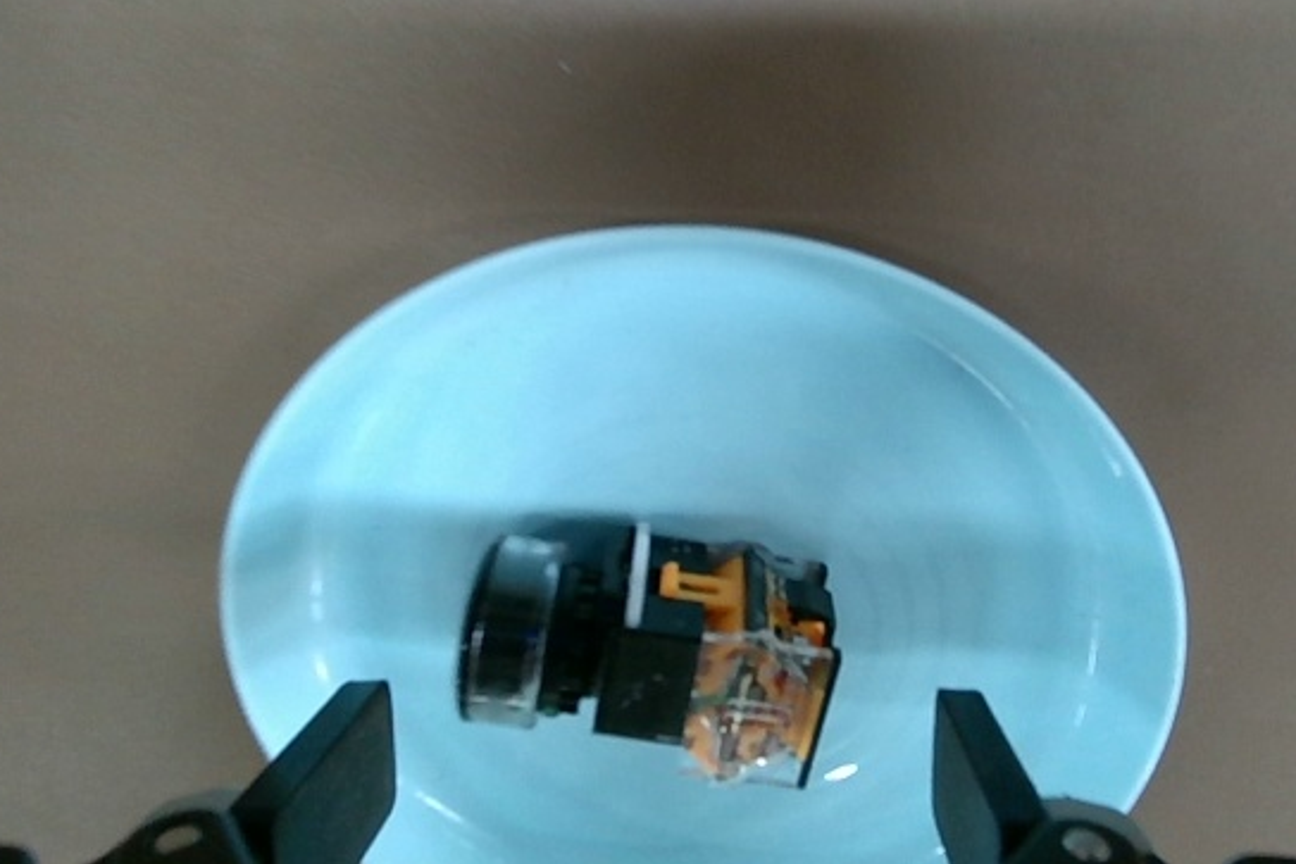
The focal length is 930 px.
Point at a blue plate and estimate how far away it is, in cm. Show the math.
Location: (787, 393)
Edge pixels: (222, 584), (1180, 584)
Size in the image = 1180 − 222 = 958 px
Actual size ≈ 18.0 cm
Distance = focal length × actual size ÷ size in the image = 930 × 18.0 ÷ 958 = 17.5 cm
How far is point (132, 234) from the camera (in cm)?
16.8
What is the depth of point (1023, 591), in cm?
18.8
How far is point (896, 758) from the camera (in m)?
0.209
